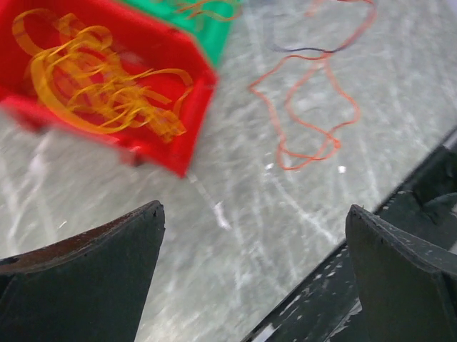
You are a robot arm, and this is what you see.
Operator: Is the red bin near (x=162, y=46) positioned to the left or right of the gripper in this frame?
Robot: From what I can see, left.
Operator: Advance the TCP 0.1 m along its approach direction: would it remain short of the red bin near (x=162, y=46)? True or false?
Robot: True.
